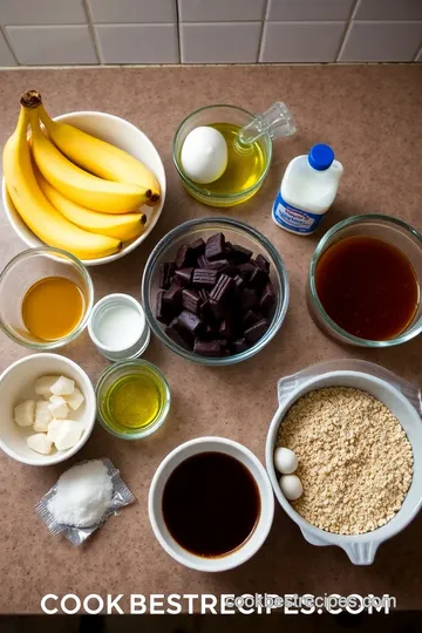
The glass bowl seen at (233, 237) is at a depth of 98 cm.
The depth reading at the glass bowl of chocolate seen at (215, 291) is 91 cm.
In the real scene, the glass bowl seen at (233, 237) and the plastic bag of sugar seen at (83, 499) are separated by 32 cm, point to point.
